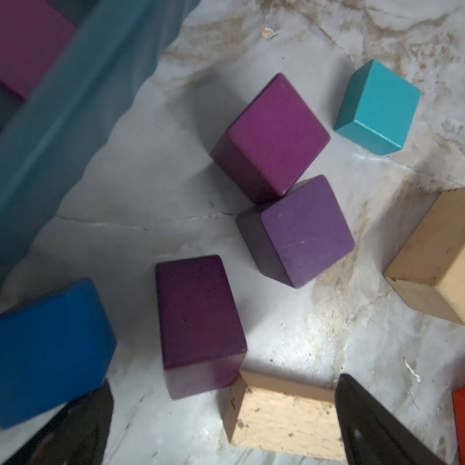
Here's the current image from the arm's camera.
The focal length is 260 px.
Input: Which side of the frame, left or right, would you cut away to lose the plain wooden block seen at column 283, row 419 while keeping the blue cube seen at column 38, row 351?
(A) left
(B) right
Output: B
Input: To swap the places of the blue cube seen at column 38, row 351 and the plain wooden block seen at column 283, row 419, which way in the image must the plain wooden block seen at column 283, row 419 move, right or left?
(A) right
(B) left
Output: B
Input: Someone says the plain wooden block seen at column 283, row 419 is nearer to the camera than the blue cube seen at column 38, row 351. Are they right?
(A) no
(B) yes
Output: A
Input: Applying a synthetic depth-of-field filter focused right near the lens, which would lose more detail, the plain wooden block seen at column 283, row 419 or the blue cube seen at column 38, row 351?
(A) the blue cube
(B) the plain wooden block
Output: B
